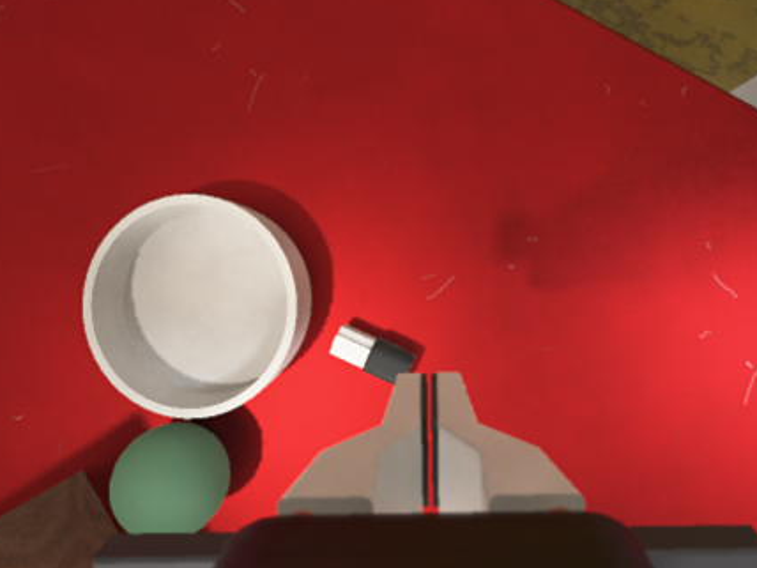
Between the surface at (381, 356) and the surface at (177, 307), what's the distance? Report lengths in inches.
3.5 inches.
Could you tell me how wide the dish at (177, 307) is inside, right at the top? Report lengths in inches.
3.1 inches.
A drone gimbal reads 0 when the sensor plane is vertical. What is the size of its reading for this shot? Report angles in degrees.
79 deg.
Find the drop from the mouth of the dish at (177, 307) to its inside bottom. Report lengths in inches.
0.7 inches.
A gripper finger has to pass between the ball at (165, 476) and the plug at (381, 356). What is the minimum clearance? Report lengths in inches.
2.2 inches.
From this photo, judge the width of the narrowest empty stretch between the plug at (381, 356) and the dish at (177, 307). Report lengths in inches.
0.5 inches.
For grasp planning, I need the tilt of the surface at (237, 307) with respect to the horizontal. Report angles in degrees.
0 deg.
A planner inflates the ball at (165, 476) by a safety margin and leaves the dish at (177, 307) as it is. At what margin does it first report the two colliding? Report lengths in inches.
0.2 inches.
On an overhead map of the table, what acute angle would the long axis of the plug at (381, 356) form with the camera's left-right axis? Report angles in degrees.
24 deg.
